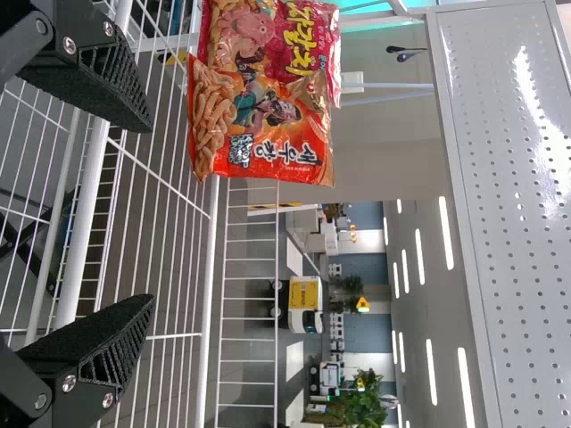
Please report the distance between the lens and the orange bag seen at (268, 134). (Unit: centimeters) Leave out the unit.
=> 47.3
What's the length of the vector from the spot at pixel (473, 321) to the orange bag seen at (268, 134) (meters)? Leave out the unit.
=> 0.349
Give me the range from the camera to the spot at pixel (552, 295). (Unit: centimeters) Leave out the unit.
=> 41.8
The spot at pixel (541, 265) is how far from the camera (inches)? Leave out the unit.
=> 17.0
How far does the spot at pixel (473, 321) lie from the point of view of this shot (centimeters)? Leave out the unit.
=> 42.2
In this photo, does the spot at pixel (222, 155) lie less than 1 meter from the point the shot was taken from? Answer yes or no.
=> Yes.
